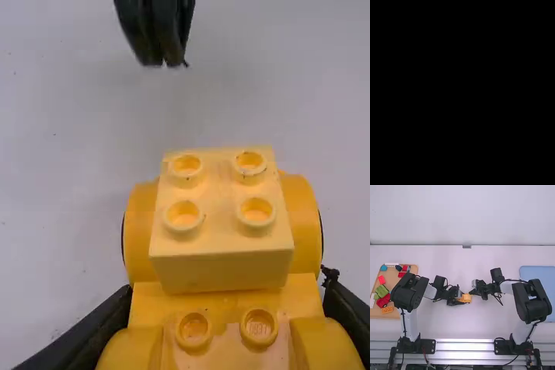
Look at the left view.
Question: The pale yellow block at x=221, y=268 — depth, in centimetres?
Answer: 6.9

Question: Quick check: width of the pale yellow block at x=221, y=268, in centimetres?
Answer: 3.1

